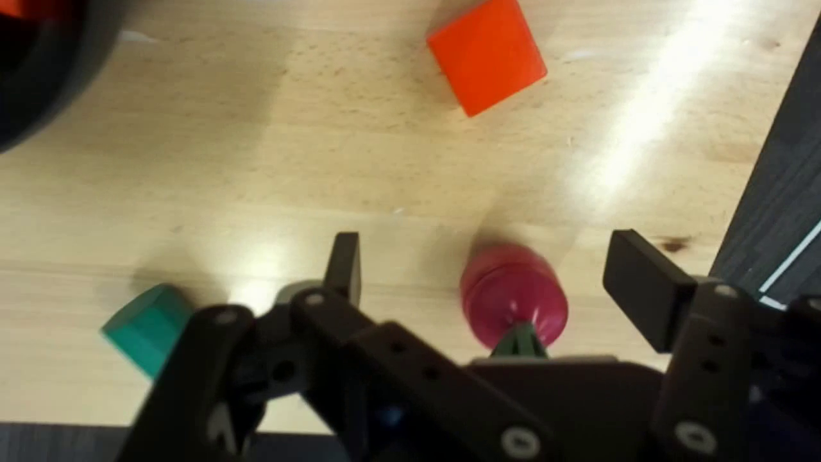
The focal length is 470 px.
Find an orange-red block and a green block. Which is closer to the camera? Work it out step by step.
Orange-red block: at (483, 47), depth ≈ 18.8 cm
Green block: at (143, 329), depth ≈ 23.5 cm
Compare the depths: 18.8 < 23.5
Closer: orange-red block
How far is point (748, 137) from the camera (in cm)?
23.9
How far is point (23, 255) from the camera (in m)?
0.255
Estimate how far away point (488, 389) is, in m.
0.077
